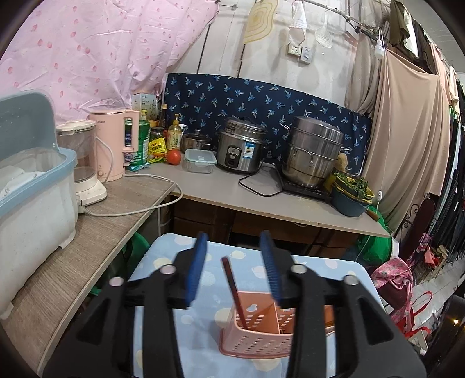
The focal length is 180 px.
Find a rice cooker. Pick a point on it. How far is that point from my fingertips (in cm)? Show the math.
Where the fingertips would meet: pixel (232, 235), depth ≈ 13.1 cm
Rice cooker: pixel (241, 151), depth ≈ 84.8 cm
Forward = object depth - fingertip depth = 84.8 - 13.1 = 71.7 cm
Right of the fingertips ≈ 4.2 cm
Down from the fingertips ≈ -21.2 cm
Straight-line distance = sqrt(forward^2 + right^2 + down^2) = sqrt(71.7^2 + 4.2^2 + (-21.2)^2) = 74.9 cm
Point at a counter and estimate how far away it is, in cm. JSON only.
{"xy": [232, 189], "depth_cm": 73.6}
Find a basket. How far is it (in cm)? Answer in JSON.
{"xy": [256, 340], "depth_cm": 16.4}
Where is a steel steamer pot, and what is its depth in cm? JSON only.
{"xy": [314, 154], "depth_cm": 73.7}
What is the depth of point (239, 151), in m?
0.846
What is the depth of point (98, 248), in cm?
27.9
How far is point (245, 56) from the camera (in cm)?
97.0
